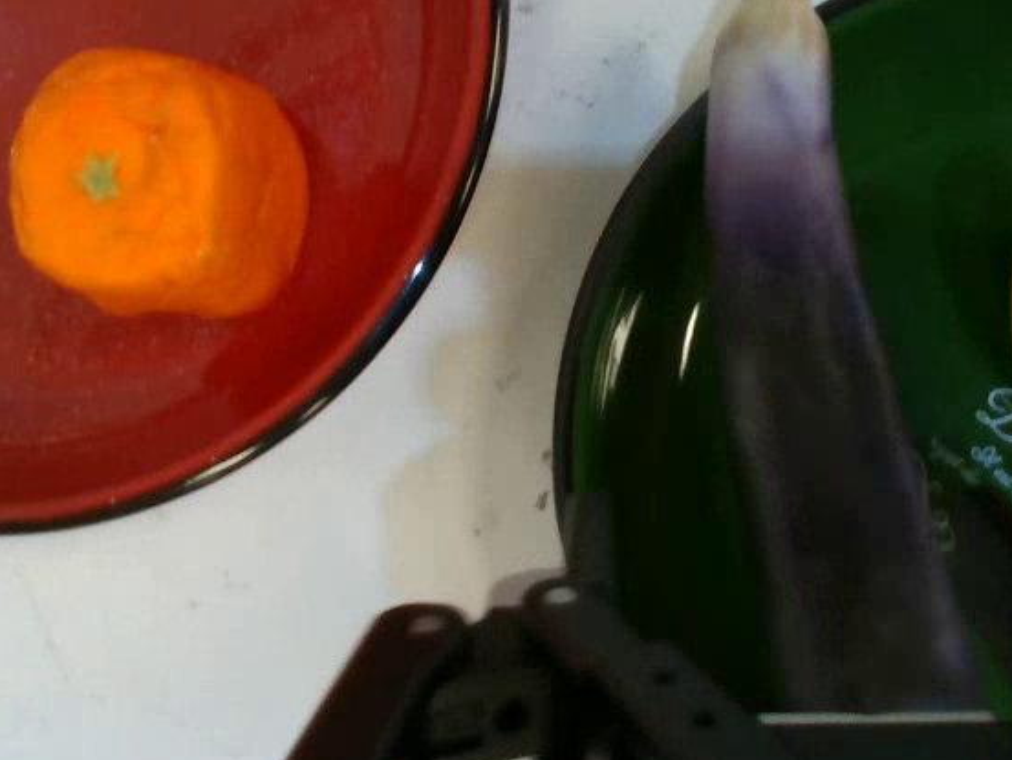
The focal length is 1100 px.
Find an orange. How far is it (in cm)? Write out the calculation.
Pixel: (160, 173)
Edge pixels: (156, 311), (161, 53)
Size in the image = √((161 − 156)² + (311 − 53)²) = 258 px
Physical size ≈ 5.8 cm
Depth = focal length × physical size ÷ size in the image = 1100 × 5.8 ÷ 258 = 24.7 cm
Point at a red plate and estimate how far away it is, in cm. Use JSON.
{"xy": [363, 11], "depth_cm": 28.5}
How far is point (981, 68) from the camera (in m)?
0.261
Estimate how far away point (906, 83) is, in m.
0.262
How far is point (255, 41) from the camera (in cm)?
28.9
